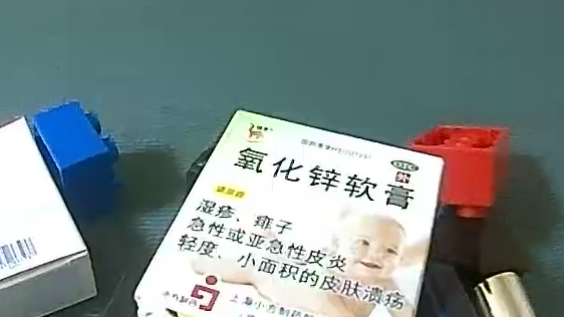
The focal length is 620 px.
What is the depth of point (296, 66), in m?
0.316
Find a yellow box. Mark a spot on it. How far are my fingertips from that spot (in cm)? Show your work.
Where the fingertips would meet: pixel (283, 283), depth ~ 13.1 cm
Yellow box: pixel (280, 287), depth ~ 9.9 cm
Forward = object depth - fingertip depth = 9.9 - 13.1 = -3.2 cm
Right of the fingertips ~ 0.0 cm
Down from the fingertips ~ -0.8 cm
Distance = sqrt(forward**2 + right**2 + down**2) = sqrt((-3.2)**2 + 0.0**2 + (-0.8)**2) = 3.3 cm
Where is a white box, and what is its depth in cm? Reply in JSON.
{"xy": [12, 251], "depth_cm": 17.6}
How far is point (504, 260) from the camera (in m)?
0.223
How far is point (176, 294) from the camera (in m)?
0.097
